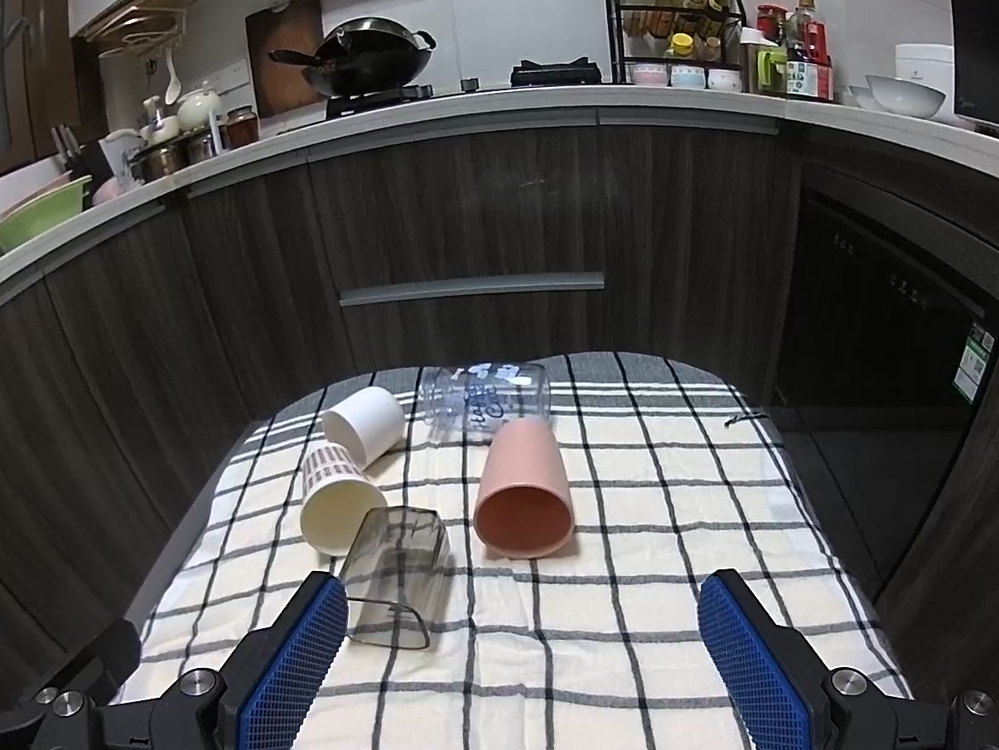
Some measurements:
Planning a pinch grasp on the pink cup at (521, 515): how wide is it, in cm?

about 6.5 cm

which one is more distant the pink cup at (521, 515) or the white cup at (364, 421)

the white cup

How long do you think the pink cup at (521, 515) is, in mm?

about 117 mm

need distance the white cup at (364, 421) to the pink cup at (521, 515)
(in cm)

about 18.0 cm

